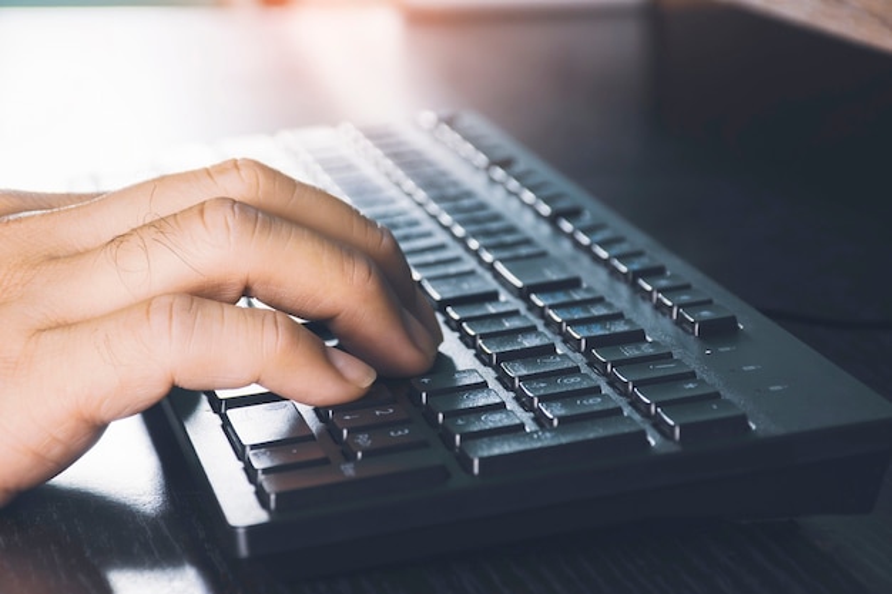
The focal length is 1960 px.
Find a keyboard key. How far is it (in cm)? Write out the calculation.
Pixel: (553, 446)
Endpoints: (459, 459), (644, 432)
Apparent span = √((644 − 459)² + (459 − 432)²) = 187 px
True span ≈ 3.5 cm
Depth = focal length × true span / apparent span = 1960 × 3.5 / 187 = 36.7 cm
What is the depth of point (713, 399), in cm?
38.0
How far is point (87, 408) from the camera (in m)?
0.384
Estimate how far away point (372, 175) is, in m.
0.538
